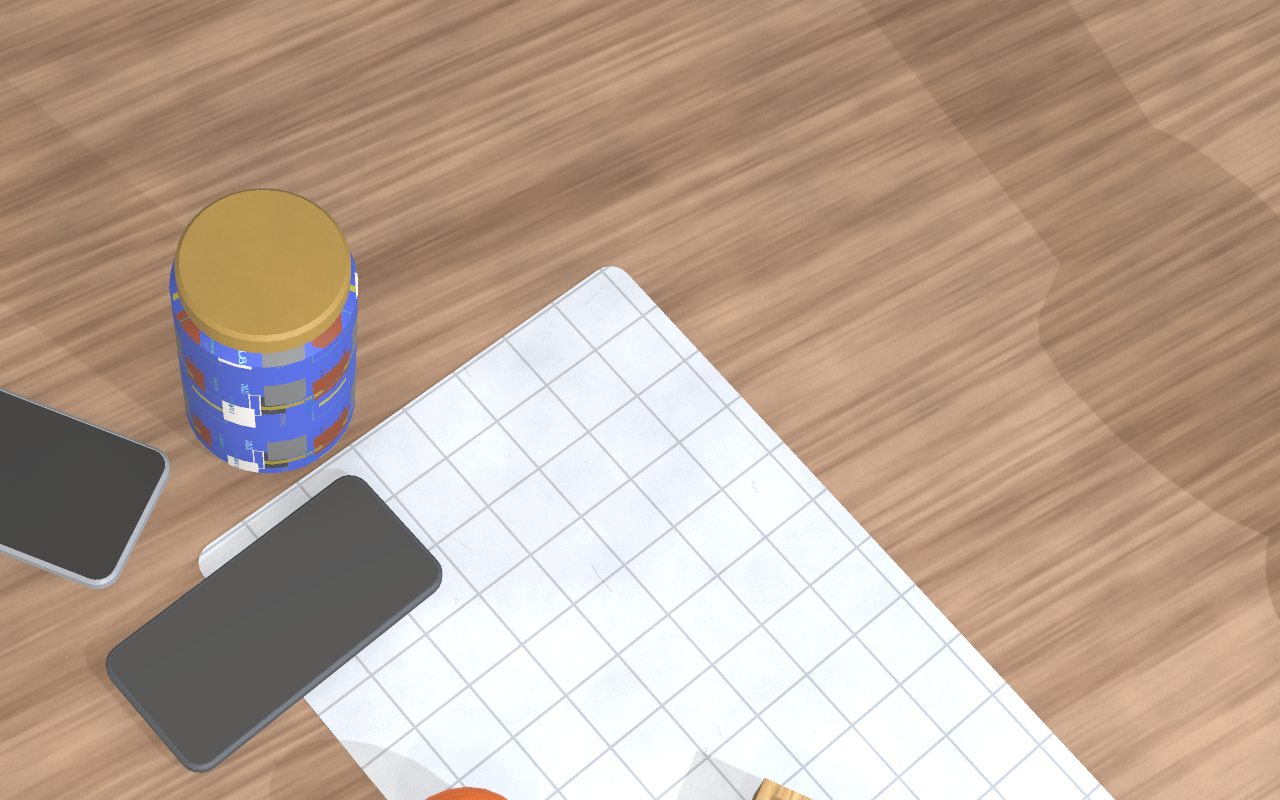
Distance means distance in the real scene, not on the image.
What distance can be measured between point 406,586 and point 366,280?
0.548 feet

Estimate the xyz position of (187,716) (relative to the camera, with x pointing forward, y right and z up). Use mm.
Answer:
(988, -202, -141)

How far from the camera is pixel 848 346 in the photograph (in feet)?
3.681

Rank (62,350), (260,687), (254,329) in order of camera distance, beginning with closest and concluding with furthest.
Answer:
(254,329)
(260,687)
(62,350)

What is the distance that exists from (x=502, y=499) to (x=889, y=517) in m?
0.190

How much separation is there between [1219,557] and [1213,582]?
0.014m

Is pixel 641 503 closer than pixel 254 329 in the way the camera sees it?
No

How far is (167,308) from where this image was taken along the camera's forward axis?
1.082 meters

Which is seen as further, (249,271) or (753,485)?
(753,485)

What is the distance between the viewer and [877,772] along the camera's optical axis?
3.368 ft

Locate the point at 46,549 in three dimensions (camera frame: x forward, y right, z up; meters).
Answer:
(1.014, -0.272, -0.068)

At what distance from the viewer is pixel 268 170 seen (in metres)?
1.122

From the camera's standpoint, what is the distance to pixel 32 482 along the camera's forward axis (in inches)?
40.42

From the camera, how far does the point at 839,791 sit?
3.348 feet

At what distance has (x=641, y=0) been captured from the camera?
3.925 ft

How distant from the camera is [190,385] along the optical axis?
0.997 meters

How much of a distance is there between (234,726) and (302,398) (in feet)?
0.492
